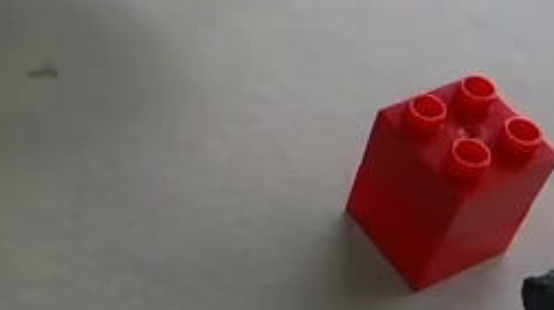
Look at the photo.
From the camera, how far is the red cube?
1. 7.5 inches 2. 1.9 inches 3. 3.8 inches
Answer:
1
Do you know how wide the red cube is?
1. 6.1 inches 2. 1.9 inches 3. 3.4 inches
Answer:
2
